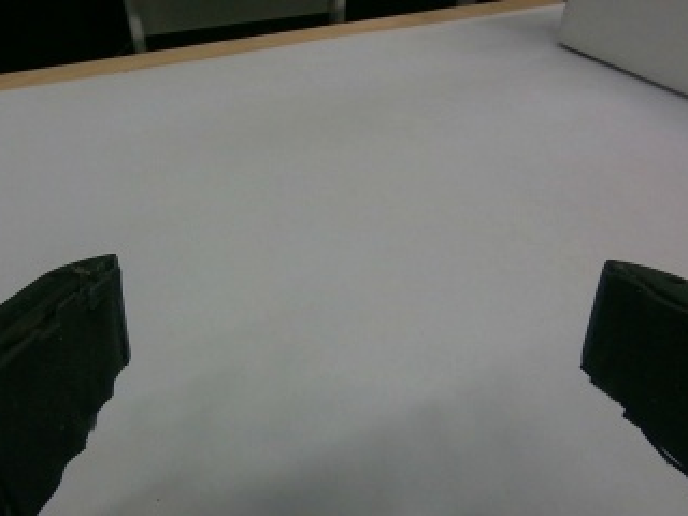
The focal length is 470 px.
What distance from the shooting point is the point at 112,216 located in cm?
23.8

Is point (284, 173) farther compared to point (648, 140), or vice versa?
point (648, 140)

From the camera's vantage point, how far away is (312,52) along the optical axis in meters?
0.427

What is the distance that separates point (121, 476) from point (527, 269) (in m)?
0.190

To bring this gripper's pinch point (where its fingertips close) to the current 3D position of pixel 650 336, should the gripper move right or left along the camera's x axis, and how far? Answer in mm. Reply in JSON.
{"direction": "right", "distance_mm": 47}

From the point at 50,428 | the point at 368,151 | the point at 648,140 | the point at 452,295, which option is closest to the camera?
the point at 50,428

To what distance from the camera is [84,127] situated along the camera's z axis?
0.305m

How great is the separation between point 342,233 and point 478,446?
118mm

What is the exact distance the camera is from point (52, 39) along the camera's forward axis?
144.6 centimetres

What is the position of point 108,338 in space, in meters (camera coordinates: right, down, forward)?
(-0.041, 0.014, 0.079)

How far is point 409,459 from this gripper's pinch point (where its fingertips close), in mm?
80

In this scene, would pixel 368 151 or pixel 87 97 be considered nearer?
pixel 368 151

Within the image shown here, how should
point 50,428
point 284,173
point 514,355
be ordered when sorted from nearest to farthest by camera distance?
point 50,428 < point 514,355 < point 284,173

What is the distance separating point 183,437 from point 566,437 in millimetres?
131

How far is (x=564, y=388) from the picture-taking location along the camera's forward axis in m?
0.180

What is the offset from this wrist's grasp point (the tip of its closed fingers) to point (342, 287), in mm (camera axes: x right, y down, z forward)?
(-3, 11, 99)

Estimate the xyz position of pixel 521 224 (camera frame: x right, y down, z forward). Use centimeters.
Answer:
(9.3, -1.8, 25.2)

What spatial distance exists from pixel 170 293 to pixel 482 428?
0.136 meters

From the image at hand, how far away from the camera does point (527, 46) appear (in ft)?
1.508

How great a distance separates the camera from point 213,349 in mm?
181

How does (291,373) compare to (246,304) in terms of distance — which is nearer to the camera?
(291,373)

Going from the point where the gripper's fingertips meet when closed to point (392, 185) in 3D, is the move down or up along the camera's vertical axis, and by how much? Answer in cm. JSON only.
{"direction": "up", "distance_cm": 4.4}

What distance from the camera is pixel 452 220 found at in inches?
9.91

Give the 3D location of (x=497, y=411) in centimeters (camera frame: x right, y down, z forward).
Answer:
(5.5, 5.5, 17.1)

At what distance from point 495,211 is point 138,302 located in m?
0.187

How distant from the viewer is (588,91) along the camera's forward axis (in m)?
0.388

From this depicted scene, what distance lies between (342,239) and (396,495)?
12.3cm
